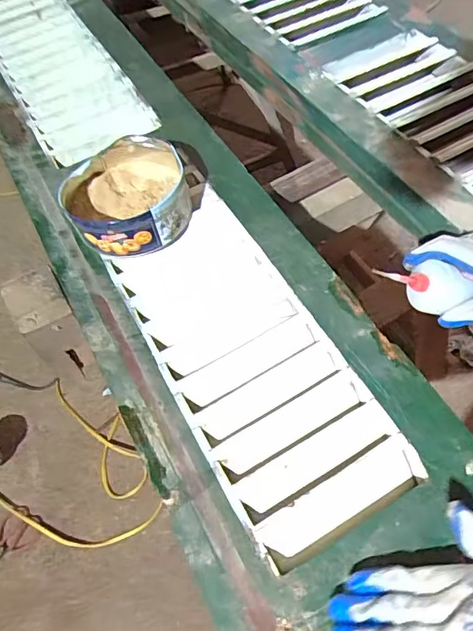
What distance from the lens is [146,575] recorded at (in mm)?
1046

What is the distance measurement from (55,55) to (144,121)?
24.9 cm

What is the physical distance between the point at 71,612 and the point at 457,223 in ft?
3.36

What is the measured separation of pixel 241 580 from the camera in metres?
0.42

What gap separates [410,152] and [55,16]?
2.217ft

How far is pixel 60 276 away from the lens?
0.60 m

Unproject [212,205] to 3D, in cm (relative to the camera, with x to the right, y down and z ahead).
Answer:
(-3.1, -14.0, 63.7)

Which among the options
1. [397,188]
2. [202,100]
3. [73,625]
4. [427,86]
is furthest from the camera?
[202,100]

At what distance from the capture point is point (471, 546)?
39.8 centimetres

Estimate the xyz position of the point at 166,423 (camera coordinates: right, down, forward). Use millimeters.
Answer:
(-68, 106, 490)

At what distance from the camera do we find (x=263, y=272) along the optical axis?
1.912 ft

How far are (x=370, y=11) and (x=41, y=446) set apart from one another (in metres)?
1.13

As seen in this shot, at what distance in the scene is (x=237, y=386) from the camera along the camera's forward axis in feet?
1.72

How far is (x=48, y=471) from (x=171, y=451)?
831 millimetres

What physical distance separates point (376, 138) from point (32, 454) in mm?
1037

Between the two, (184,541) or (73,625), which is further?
(73,625)

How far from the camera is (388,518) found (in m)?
0.44

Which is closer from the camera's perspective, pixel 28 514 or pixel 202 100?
pixel 28 514

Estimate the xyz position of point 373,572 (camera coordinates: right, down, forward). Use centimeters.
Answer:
(10.9, 20.5, 39.9)

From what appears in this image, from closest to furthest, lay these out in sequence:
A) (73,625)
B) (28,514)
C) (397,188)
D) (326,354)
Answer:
(326,354)
(397,188)
(73,625)
(28,514)

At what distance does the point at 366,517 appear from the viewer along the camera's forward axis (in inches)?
18.09

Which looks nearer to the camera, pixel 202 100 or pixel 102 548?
pixel 102 548

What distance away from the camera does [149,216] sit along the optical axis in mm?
561
